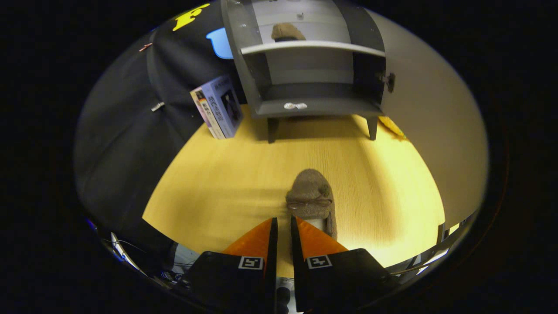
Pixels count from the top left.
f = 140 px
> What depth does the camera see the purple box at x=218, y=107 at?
387 mm
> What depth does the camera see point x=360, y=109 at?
292 mm
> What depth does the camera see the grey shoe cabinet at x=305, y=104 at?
328 mm
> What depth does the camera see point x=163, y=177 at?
384 mm
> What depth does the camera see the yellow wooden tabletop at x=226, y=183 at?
340 mm
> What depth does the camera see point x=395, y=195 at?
244 mm
